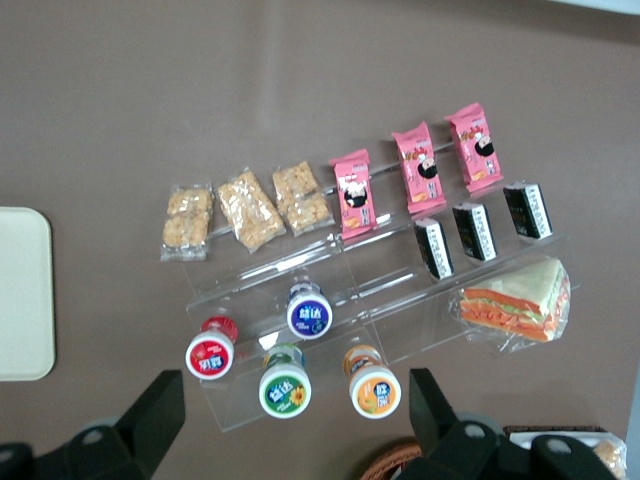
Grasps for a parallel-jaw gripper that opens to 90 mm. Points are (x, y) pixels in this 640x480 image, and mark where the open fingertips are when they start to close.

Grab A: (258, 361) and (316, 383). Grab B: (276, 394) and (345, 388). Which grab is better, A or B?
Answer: A

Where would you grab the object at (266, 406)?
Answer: [[252, 382], [317, 380]]

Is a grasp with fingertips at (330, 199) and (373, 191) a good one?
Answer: Yes

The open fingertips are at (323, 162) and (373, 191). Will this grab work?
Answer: Yes

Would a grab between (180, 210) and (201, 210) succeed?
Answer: No

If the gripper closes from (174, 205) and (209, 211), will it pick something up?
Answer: No

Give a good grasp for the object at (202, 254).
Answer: [[160, 219], [216, 224]]

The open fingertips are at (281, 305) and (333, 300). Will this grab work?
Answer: Yes

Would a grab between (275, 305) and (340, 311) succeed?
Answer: Yes

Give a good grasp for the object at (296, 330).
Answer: [[278, 305], [336, 316]]

